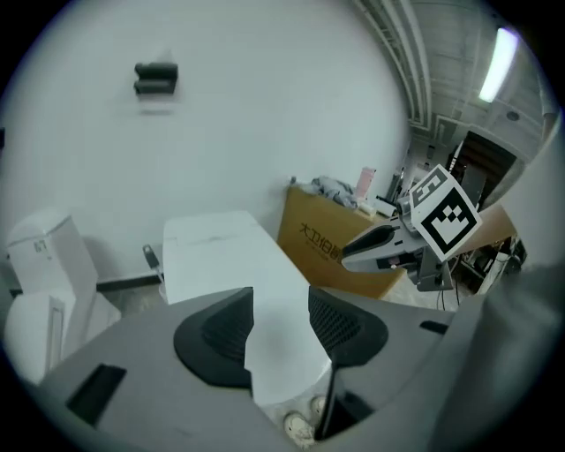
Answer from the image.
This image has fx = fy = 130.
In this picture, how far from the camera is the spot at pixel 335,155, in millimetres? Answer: 1043 mm.
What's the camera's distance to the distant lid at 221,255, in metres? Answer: 0.409 m.
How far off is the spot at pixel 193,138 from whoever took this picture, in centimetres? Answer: 47.6 cm.
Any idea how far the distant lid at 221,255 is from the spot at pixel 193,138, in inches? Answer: 21.1 in.
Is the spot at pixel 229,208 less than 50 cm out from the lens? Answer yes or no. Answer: No.
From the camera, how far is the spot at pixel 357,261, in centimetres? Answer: 16.8 cm.
